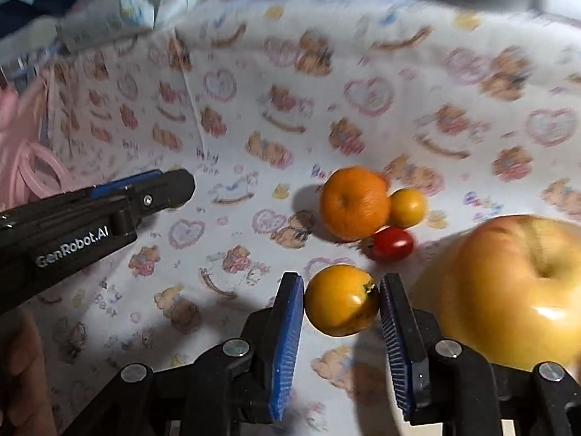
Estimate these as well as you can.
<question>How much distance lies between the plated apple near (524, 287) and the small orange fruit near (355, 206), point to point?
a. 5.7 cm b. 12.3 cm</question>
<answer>b</answer>
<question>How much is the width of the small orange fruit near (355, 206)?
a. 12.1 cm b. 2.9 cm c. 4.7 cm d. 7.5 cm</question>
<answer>c</answer>
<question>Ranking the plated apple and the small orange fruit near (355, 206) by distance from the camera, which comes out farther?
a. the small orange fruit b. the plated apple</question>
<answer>a</answer>
